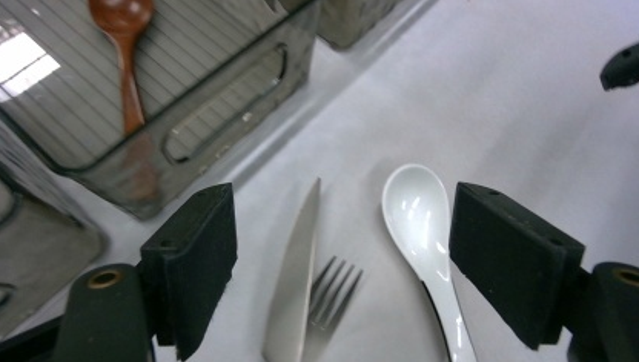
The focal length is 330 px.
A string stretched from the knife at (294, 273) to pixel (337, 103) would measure 12.4 centimetres.
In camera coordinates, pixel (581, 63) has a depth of 28.6 centimetres.
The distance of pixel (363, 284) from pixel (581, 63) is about 27.3 centimetres.
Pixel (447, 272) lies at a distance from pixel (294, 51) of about 15.9 centimetres.
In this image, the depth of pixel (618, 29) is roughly 30.8 centimetres.
